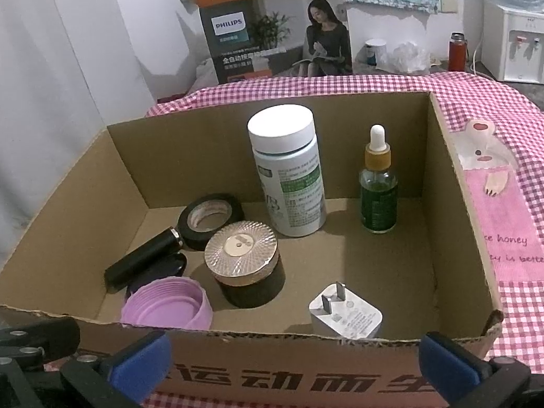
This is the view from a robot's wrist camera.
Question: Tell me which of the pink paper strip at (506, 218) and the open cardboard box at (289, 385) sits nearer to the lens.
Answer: The open cardboard box, it seems.

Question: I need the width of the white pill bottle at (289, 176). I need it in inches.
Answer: Best guess: 2.1 in.

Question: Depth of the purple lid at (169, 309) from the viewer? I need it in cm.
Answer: 31.5 cm.

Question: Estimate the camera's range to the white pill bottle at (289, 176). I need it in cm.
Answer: 31.2 cm from the camera.

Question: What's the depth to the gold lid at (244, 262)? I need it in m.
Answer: Depth: 0.297 m.

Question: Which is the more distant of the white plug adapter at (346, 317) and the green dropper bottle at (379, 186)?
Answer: The green dropper bottle is farther.

